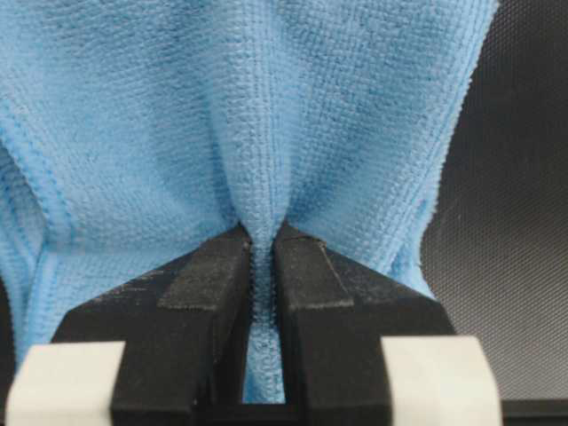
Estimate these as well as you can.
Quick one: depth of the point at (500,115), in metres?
The point at (500,115) sits about 0.161 metres away.
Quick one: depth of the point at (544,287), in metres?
The point at (544,287) sits about 0.169 metres away.
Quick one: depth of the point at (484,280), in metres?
The point at (484,280) sits about 0.169 metres away.
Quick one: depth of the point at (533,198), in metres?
The point at (533,198) sits about 0.166 metres away.
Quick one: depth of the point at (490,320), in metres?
The point at (490,320) sits about 0.171 metres away.
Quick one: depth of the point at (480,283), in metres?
The point at (480,283) sits about 0.169 metres away.
